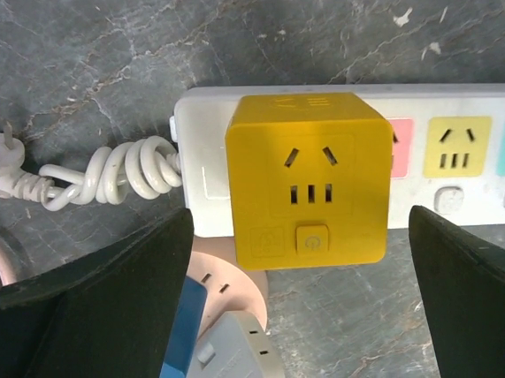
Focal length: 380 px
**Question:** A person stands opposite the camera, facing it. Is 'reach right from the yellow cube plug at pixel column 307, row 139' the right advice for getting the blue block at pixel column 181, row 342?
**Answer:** yes

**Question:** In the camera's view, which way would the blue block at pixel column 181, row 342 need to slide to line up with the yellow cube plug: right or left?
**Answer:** right

